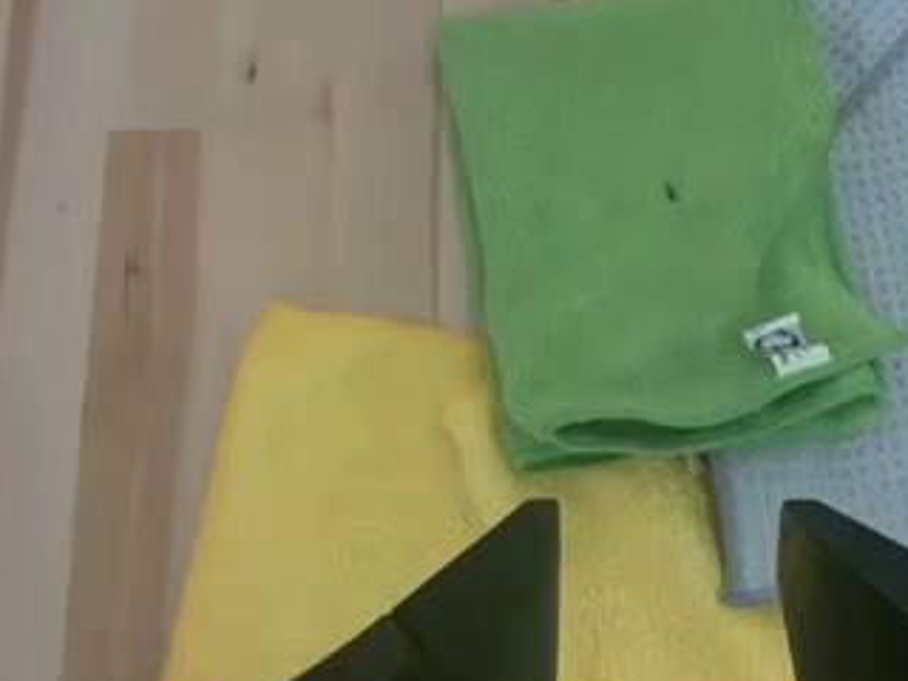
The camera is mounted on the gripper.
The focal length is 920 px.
Along the approach axis only, how far from the fingertips to the yellow towel at column 381, row 566 (m)? Tell me briefly.
Answer:
0.194 m in the pointing direction.
Tool frame: the yellow towel at column 381, row 566's up/down offset from the tool axis (m)? Answer in a sentence.
Answer:
Nudge it 0.128 m down.
Side offset from my fingertips to the yellow towel at column 381, row 566 (m)? Tell me briefly.
Answer:
Maybe 0.084 m left.
